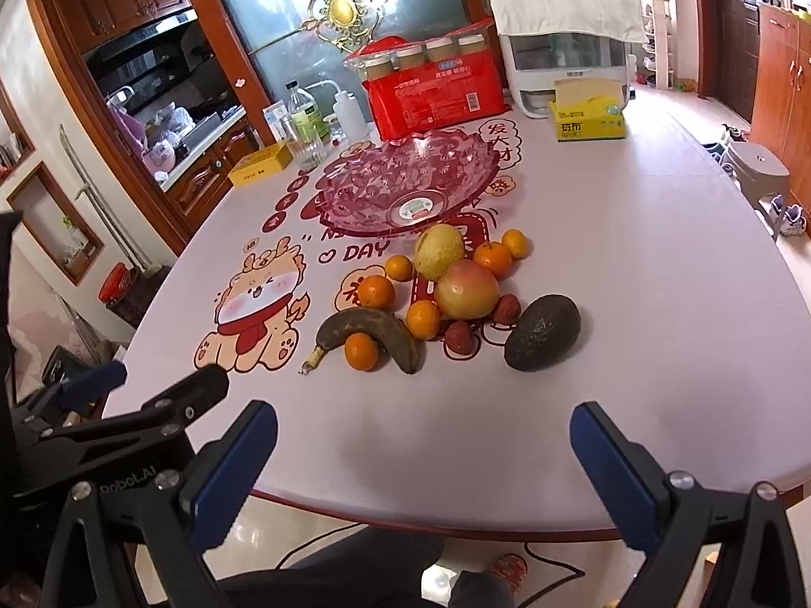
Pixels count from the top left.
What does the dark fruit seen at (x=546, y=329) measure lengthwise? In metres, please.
0.078 m
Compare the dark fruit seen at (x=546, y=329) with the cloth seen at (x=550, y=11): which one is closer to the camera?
the dark fruit
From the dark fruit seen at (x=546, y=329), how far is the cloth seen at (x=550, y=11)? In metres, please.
0.579 m
